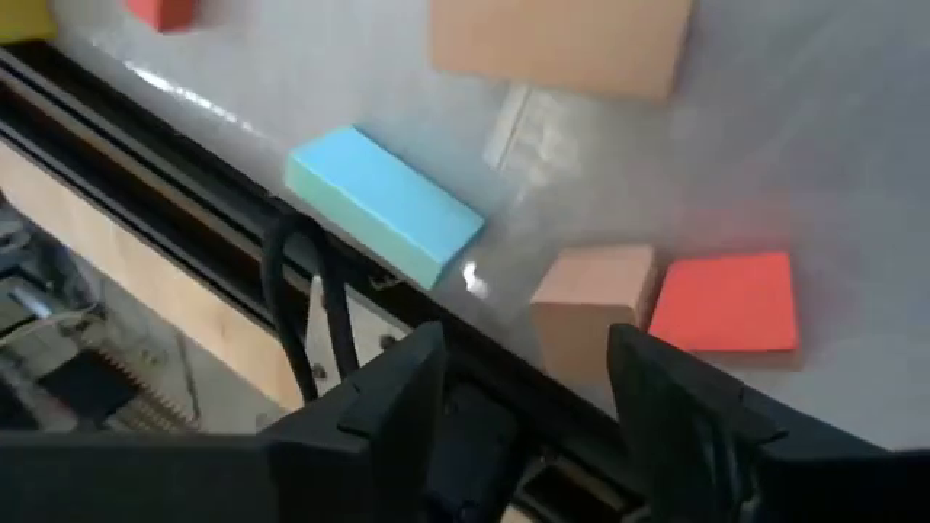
After img = np.flipud(img), which side of the tan block at (592, 295) is the teal block at (346, 176) on, right or left?
A) right B) left

B

A crop window is centered on the teal block at (346, 176). To re-center it on the red block at (724, 307), which way should it slide, right or left?
A) right B) left

A

If y grows downward from the top of the photo, does the teal block at (346, 176) have a bigger y than the tan block at (592, 295)?
A) yes B) no

B

